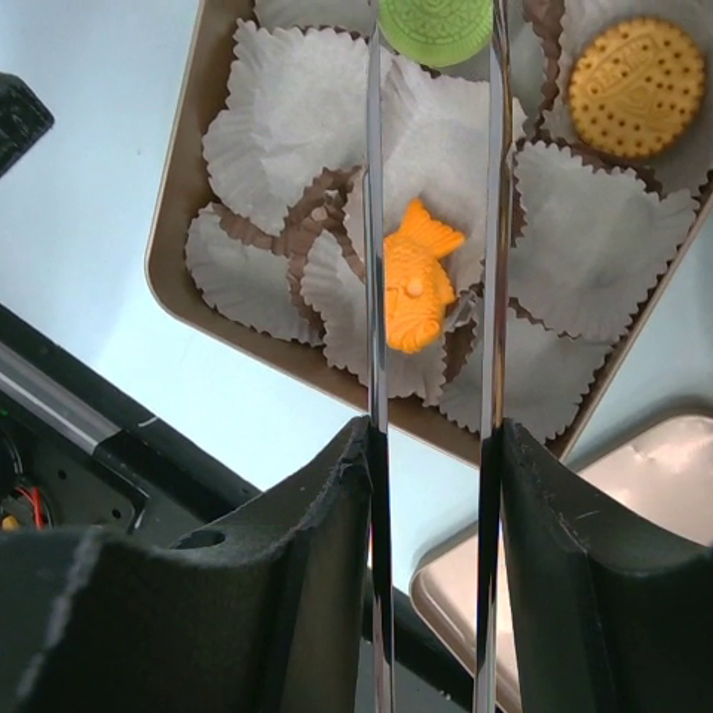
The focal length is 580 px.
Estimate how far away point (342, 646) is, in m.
0.10
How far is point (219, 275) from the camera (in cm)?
25.6
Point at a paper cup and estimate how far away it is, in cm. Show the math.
Location: (238, 278)
Endpoints: (189, 232), (320, 342)
Size in the image = √((320 − 189)² + (342 − 232)²) = 171 px
True size ≈ 7.2 cm
Distance from the camera = focal length × true size / size in the image = 580 × 7.2 / 171 = 24.4 cm
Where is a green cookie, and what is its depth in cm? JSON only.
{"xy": [440, 33], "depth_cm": 15.4}
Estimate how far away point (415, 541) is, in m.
0.31
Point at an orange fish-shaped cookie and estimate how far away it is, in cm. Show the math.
Location: (421, 293)
Endpoints: (407, 352), (428, 213)
Size in the image = √((428 − 407)² + (352 − 213)²) = 141 px
True size ≈ 5.9 cm
Distance from the camera = focal length × true size / size in the image = 580 × 5.9 / 141 = 24.3 cm
